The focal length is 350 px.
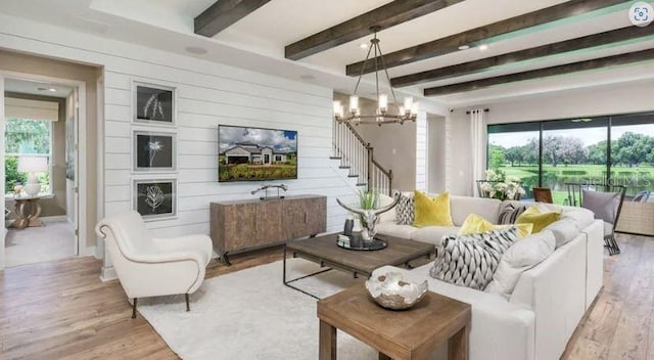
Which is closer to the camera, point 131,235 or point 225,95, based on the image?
point 131,235

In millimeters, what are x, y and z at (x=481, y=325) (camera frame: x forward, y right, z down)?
(1832, 816, 767)

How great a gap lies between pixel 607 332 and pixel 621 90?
5.66 meters

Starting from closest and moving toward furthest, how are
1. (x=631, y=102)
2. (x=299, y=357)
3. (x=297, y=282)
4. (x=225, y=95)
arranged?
1. (x=299, y=357)
2. (x=297, y=282)
3. (x=225, y=95)
4. (x=631, y=102)

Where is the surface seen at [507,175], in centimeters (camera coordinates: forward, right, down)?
(805, 418, -11)

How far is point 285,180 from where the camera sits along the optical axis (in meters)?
5.64

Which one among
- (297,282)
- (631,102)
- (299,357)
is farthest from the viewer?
(631,102)

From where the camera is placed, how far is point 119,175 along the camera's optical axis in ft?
13.3

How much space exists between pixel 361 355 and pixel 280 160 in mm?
3545

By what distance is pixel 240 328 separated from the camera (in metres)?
2.79

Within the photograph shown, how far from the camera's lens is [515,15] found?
3.71 meters

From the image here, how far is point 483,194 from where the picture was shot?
289 inches

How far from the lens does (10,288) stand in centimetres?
361

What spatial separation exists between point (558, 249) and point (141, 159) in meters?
4.29

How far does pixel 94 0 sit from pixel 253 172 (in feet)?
8.90

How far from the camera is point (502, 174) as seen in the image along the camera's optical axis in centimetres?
787

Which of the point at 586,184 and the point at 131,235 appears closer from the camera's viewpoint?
the point at 131,235

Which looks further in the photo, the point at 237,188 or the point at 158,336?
the point at 237,188

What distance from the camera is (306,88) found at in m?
5.91

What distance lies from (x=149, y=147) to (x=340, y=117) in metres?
2.36

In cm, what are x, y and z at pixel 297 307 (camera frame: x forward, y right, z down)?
(321, -27, 118)

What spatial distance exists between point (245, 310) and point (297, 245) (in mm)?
832

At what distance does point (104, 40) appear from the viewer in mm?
3895
